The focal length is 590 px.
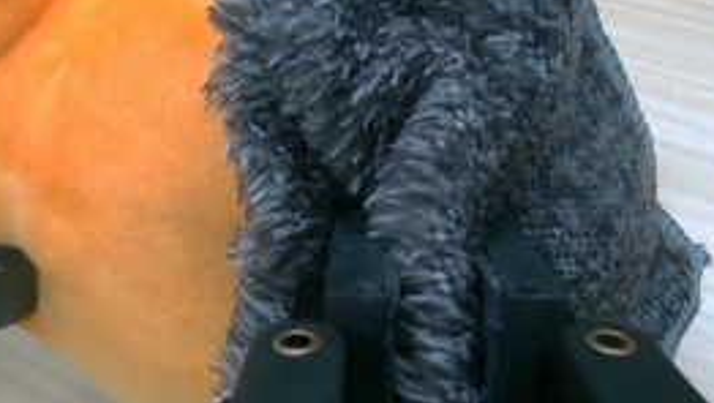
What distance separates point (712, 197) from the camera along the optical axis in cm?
20.3

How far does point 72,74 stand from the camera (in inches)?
4.74

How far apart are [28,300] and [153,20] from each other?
7.4cm

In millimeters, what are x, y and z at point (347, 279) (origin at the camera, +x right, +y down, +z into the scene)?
(-1, 10, 75)

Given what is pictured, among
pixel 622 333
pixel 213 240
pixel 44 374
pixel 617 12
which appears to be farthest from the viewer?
pixel 617 12

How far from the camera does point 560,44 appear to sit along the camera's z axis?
8.6 centimetres

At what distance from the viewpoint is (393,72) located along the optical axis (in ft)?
0.273

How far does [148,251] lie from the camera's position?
0.396 feet

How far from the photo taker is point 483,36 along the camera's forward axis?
0.085 metres

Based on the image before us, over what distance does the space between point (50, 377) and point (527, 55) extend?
7.50 inches

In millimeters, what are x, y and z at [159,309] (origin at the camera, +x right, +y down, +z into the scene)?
(-42, 23, 127)

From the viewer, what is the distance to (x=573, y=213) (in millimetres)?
99

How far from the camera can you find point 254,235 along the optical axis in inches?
3.44

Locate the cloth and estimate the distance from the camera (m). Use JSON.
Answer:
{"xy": [431, 47], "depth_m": 0.084}

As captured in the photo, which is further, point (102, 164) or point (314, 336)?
point (102, 164)

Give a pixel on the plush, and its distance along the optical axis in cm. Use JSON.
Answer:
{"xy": [91, 129], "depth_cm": 11.9}

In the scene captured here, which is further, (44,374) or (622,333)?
(44,374)
